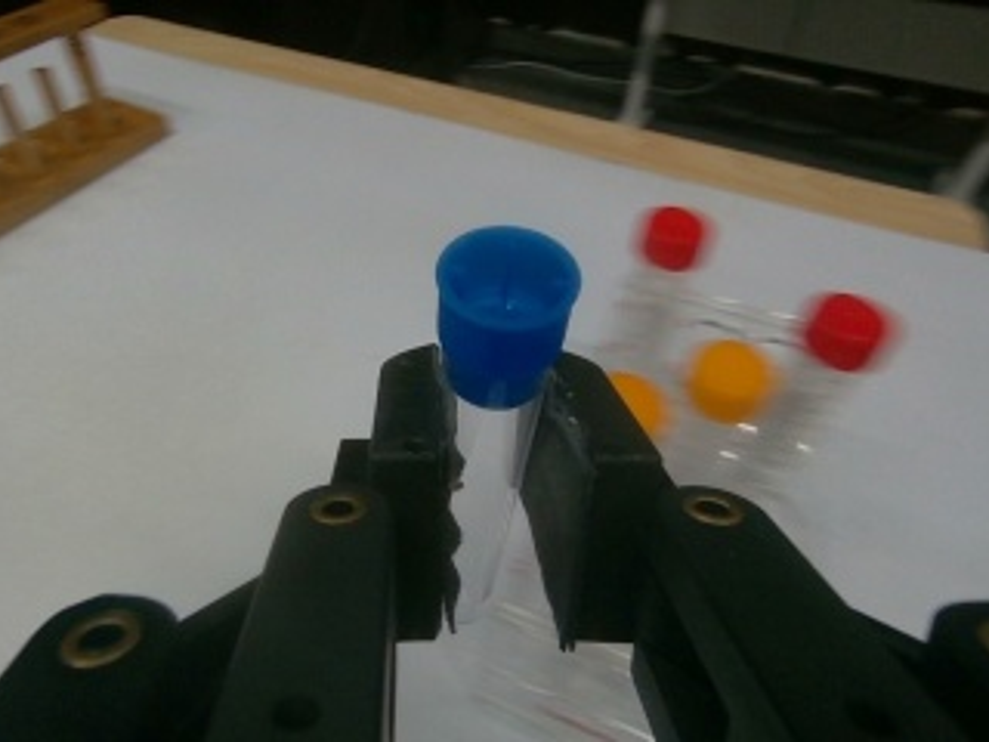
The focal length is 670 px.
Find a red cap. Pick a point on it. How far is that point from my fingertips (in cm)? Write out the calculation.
Where the fingertips would meet: pixel (472, 409), depth ~ 11.2 cm
Red cap: pixel (845, 332), depth ~ 16.8 cm
Forward = object depth - fingertip depth = 16.8 - 11.2 = 5.6 cm
Right of the fingertips ~ 9.8 cm
Down from the fingertips ~ -1.6 cm
Total distance = sqrt(forward**2 + right**2 + down**2) = sqrt(5.6**2 + 9.8**2 + (-1.6)**2) = 11.4 cm
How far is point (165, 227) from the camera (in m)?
0.413
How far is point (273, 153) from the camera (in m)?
0.475
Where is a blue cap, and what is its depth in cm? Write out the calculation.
Position in the image: (508, 273)
Edge pixels: (508, 227), (508, 406)
Span in the image = 406 - 227 = 179 px
Real span ~ 2.1 cm
Depth = focal length * real span / span in the image = 670 * 2.1 / 179 = 7.9 cm
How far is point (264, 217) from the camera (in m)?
0.420
